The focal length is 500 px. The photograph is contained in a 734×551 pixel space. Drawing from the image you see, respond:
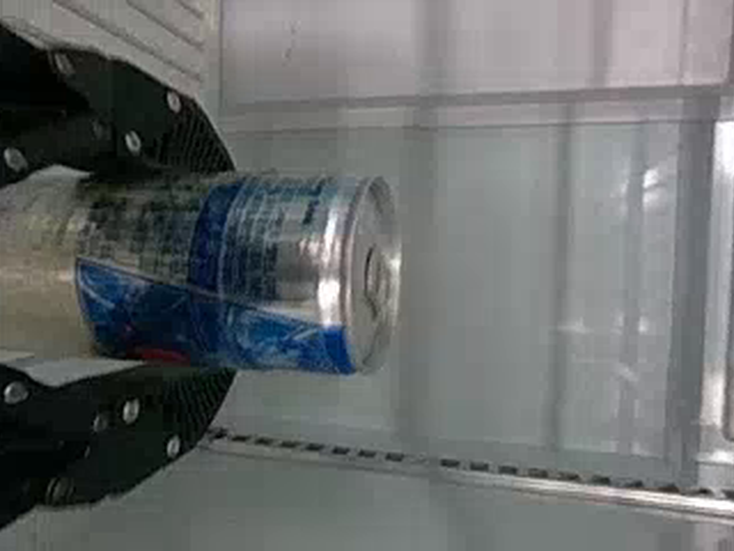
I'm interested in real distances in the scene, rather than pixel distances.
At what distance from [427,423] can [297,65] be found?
0.21m

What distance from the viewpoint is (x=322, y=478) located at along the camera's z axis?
0.24 metres

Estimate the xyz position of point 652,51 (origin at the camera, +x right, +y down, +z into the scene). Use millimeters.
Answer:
(139, -109, 231)

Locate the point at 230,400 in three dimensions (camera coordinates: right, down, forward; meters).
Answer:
(-0.080, 0.074, 0.301)

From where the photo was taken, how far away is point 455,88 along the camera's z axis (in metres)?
0.26

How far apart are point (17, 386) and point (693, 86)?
0.28 meters

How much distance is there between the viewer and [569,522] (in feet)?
0.65

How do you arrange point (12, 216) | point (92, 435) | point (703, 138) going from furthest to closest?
point (703, 138), point (12, 216), point (92, 435)

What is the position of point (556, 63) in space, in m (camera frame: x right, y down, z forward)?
(0.096, -0.108, 0.245)

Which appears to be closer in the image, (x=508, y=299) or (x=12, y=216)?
(x=12, y=216)

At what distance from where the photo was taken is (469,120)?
0.26m

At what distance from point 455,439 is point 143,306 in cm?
19.7

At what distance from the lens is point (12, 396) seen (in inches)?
4.11

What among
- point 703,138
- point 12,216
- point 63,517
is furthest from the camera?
point 703,138

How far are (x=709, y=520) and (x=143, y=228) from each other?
0.24 meters

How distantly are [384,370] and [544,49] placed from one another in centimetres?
19.0

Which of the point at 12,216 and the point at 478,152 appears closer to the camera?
the point at 12,216

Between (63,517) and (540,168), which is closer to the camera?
(63,517)

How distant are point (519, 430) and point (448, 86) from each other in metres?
0.19

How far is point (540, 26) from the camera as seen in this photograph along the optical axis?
0.24 metres

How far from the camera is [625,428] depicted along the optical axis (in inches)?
9.89

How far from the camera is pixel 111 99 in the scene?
0.13 meters

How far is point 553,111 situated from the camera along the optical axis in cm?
24.9
